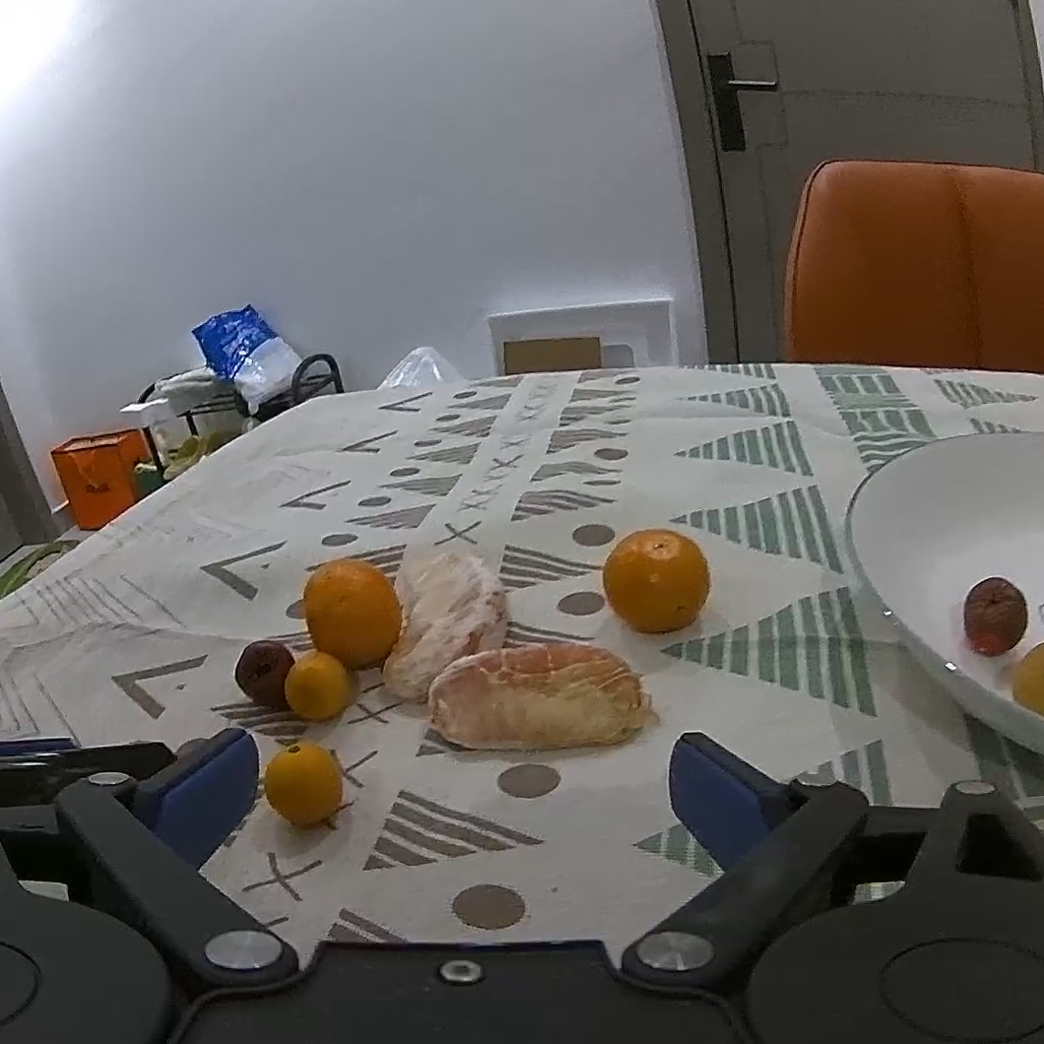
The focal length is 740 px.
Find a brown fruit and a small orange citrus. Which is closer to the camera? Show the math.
Brown fruit: pixel (262, 670), depth ≈ 26.8 cm
Small orange citrus: pixel (300, 776), depth ≈ 21.4 cm
Depths: 21.4 < 26.8
Closer: small orange citrus
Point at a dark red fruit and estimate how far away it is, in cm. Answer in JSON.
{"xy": [995, 608], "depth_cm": 19.7}
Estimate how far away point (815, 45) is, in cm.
117.0
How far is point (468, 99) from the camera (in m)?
1.511
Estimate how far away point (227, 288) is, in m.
1.995
